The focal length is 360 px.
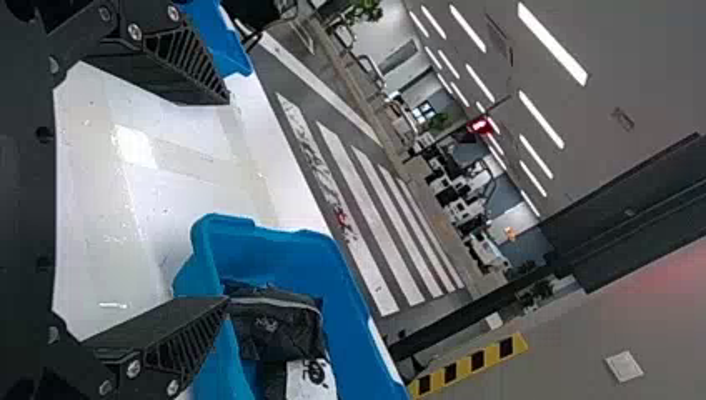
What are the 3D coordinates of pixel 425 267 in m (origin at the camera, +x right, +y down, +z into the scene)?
(0.849, 0.879, 4.600)

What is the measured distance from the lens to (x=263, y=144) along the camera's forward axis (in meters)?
0.67

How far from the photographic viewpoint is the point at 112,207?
1.045 feet

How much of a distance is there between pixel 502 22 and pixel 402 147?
3009 millimetres

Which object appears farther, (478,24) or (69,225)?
(478,24)

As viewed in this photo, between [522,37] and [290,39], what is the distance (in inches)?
131.33

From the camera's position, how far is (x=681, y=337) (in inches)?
71.37

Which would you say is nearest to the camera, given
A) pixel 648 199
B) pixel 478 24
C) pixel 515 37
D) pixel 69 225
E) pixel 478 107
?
pixel 69 225

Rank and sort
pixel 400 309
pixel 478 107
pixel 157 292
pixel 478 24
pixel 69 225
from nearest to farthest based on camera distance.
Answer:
pixel 69 225, pixel 157 292, pixel 400 309, pixel 478 24, pixel 478 107

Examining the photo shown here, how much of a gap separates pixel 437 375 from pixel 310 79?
4.14m

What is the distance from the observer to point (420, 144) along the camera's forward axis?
8277mm

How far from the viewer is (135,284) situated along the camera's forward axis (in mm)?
296

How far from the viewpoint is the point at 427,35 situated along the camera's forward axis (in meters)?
7.96

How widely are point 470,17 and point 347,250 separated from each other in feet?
17.04

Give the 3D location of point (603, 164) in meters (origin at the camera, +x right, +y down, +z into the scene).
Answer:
(3.364, -0.470, 4.927)

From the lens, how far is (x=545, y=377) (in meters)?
2.02

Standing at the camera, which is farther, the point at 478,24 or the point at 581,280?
the point at 478,24

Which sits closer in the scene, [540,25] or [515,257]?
[540,25]

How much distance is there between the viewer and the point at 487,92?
7.83 metres

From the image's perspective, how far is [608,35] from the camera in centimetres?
321.6

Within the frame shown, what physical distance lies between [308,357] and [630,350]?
2235mm

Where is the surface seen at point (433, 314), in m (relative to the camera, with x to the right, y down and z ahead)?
(0.784, 1.209, 3.768)

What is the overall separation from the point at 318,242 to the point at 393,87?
8.21 meters
